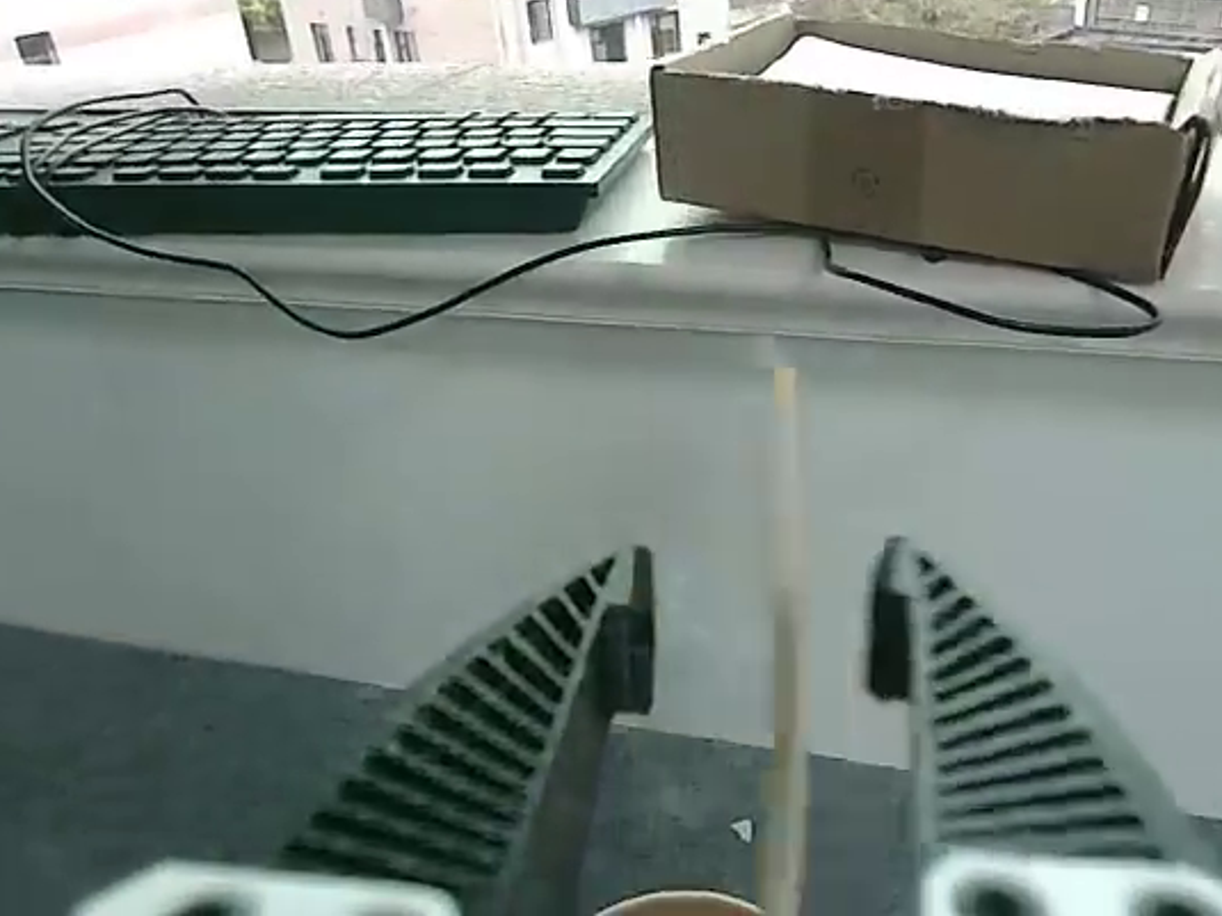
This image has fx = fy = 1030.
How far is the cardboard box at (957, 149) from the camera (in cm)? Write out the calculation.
True span ≈ 18.9 cm
Edge pixels: (655, 125), (1206, 170)
Span in the image = √((1206 − 655)² + (170 − 125)²) = 553 px
Distance = focal length × true span ÷ span in the image = 1030 × 18.9 ÷ 553 = 35.2 cm
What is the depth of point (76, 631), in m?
0.609
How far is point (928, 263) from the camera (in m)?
0.363
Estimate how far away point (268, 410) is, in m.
0.496
